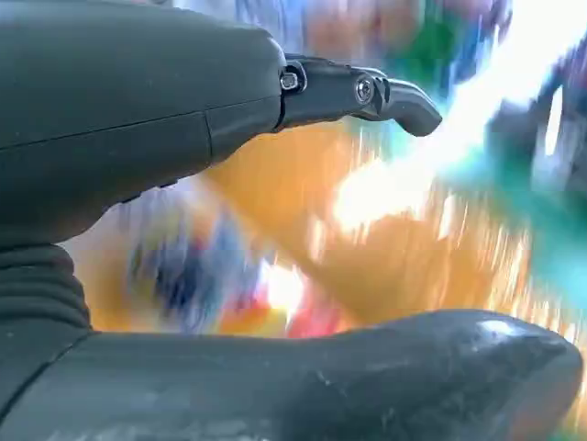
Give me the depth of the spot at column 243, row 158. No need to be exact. Roughly 340 mm.
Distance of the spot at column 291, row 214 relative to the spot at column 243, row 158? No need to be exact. 69 mm
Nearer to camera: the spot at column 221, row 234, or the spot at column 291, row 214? The spot at column 221, row 234 is closer to the camera.
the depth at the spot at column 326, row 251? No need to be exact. Estimated at 299 mm.
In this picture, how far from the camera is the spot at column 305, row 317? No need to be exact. 245 mm from the camera.
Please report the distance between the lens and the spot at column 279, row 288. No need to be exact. The spot at column 279, row 288 sits about 254 mm away.
